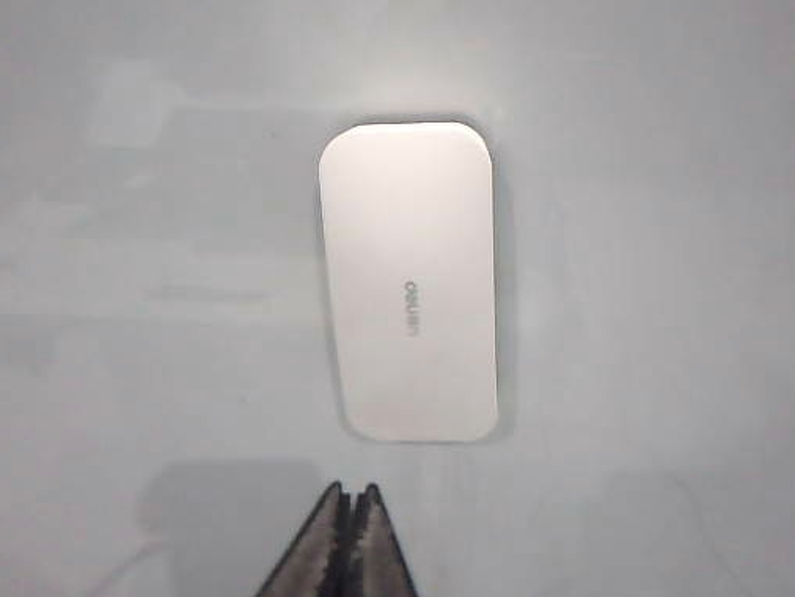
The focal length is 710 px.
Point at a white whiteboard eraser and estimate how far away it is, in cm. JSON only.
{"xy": [404, 187], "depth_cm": 24.9}
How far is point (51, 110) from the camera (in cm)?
27.4
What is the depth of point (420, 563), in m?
0.329
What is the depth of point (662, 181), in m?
0.268
